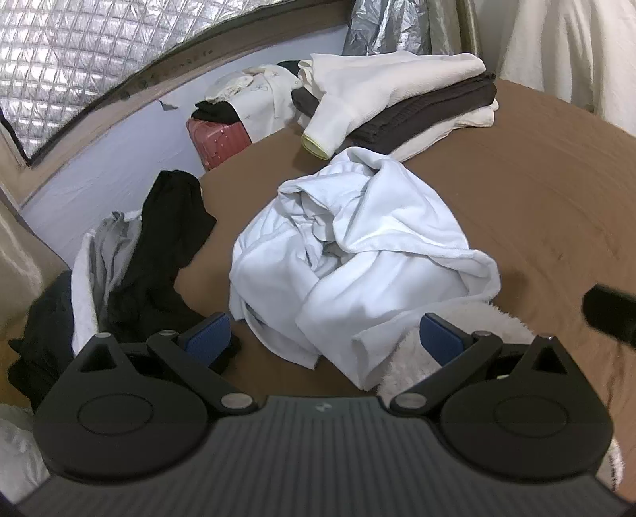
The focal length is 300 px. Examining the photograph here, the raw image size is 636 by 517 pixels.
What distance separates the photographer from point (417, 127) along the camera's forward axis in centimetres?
40.7

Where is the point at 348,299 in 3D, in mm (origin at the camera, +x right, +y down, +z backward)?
(23, 31, -265)

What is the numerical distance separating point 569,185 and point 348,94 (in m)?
0.372

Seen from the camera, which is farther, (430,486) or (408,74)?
(408,74)

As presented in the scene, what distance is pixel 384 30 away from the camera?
0.770 meters

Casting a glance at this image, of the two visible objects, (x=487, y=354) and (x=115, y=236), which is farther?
(x=115, y=236)

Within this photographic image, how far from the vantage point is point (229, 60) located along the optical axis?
676 mm

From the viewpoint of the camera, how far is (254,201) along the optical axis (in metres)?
0.486

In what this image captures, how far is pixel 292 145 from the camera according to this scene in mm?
567

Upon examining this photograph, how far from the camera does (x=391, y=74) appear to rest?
0.369 meters

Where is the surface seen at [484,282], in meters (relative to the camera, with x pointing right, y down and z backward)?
(0.163, 0.019, -0.270)

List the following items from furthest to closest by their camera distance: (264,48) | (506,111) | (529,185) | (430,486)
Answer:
(264,48)
(506,111)
(529,185)
(430,486)

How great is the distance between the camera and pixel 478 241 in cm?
32.2

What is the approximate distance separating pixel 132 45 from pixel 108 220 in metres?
0.490

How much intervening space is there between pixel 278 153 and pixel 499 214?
41.8 cm

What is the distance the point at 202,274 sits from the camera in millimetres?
419

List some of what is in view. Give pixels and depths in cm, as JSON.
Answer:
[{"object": "bed", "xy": [536, 207], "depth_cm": 33.0}, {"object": "pink suitcase", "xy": [223, 139], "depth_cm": 60.2}, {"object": "white shirt", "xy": [357, 254], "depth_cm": 28.4}]

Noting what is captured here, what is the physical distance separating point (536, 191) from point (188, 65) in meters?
0.868
